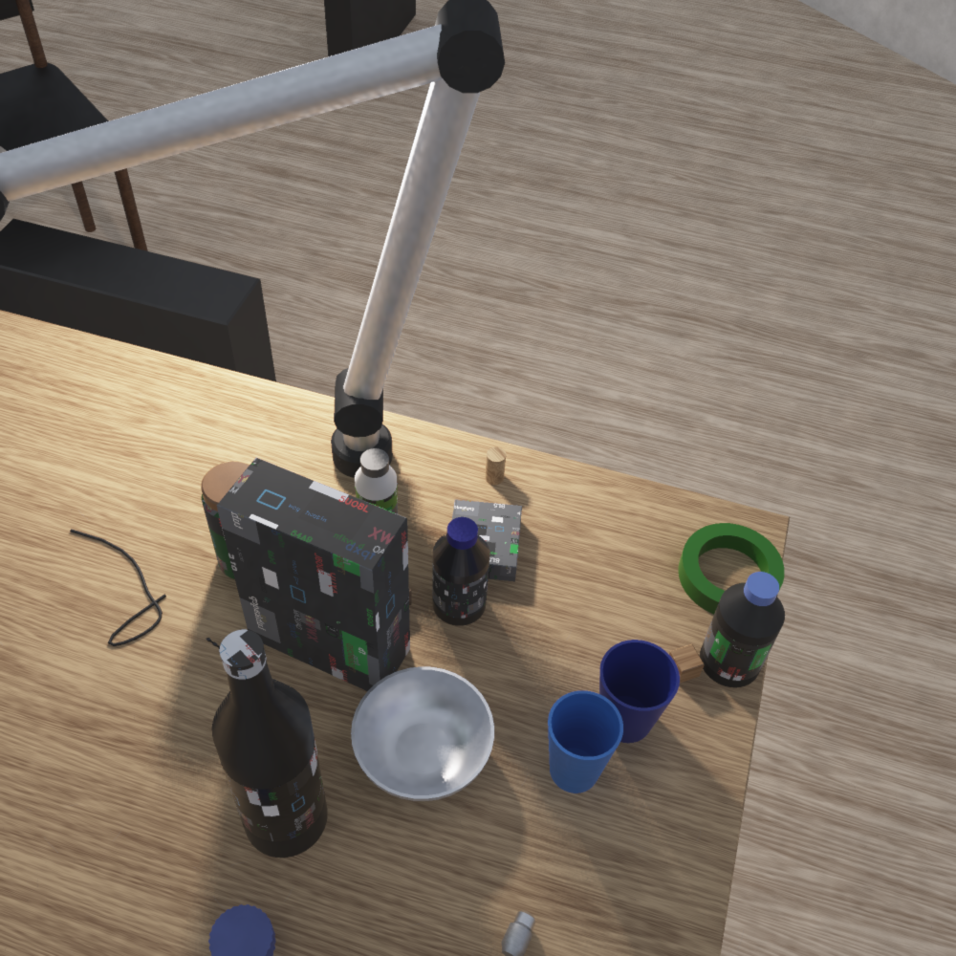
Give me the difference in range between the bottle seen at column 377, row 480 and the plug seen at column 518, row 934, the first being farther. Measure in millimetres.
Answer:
225 millimeters
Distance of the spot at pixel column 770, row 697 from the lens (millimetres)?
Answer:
1957 millimeters
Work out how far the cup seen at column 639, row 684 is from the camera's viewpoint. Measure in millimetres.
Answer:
1033 millimeters
